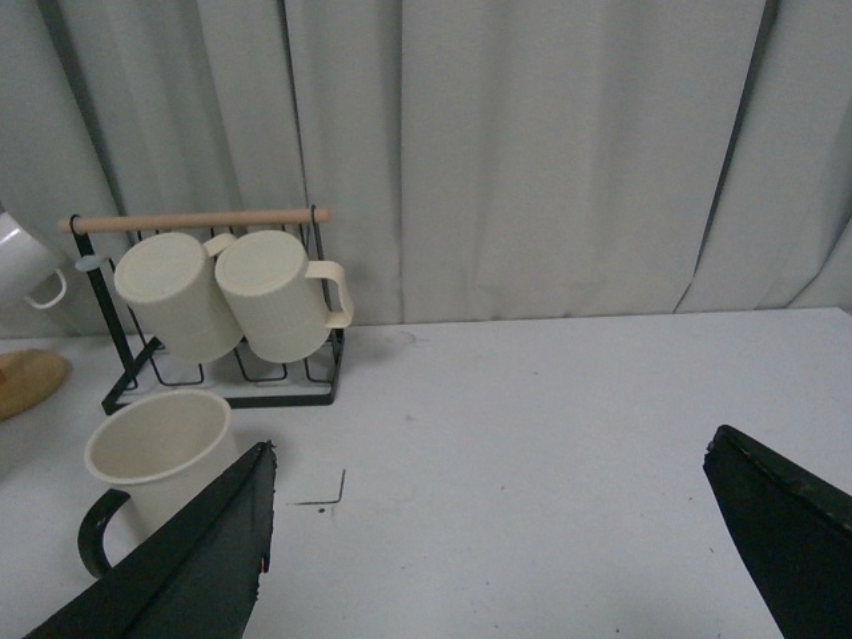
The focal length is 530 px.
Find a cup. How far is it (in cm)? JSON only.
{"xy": [268, 278], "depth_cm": 42.0}
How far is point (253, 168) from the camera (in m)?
0.507
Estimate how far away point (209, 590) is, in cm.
7.4
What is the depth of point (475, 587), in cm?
35.3
